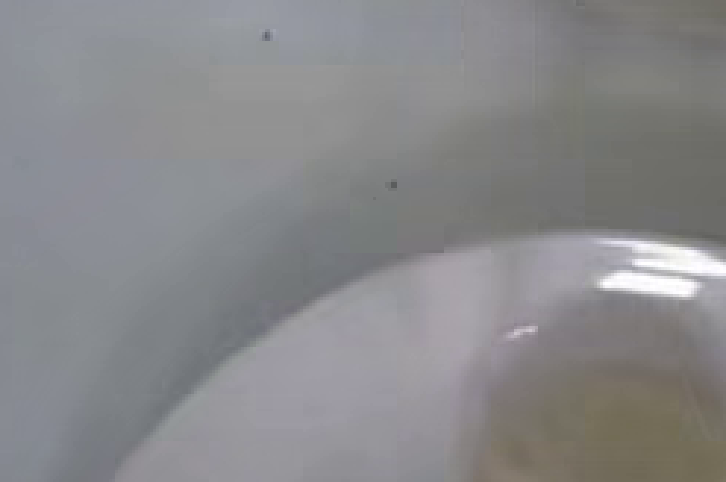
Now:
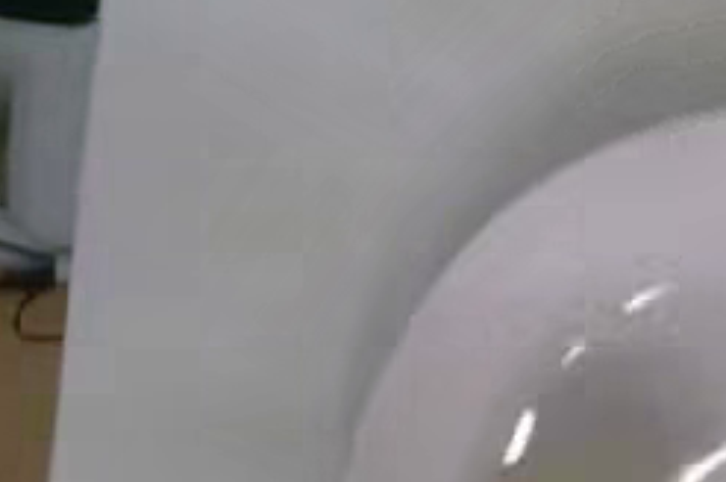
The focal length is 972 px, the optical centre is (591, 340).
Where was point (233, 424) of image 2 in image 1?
out of view
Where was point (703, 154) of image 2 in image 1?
[463, 278]
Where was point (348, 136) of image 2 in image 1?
[23, 274]
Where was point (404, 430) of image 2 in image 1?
out of view
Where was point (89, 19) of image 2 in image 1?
out of view
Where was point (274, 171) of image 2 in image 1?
out of view
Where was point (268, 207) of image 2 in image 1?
out of view
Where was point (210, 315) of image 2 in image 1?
out of view
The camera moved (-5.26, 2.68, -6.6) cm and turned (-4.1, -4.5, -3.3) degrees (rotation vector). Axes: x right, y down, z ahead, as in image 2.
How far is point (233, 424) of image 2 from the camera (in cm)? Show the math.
Same point in image 1: out of view, so can't triangulate
Estimated depth: about 35.4 cm
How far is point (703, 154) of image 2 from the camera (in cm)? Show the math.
Same point in image 1: (463, 278)
Lens distortion: small
Corrected for the turn = (463, 278) rotated by (4.1, 4.5, 3.3) degrees = (545, 203)
Parallax in x = 545 - 703 = -158 px
Pixels from centre = 545 - 591 = -46 px
Depth = (focal length * move right - pixels from centre * move ahead) / parallax = (972 * (-5.26) - (-46) * (-6.6)) / (-158) = (-5112.72 - 303.6) / (-158) = -5416.32 / (-158) = 34.3 cm
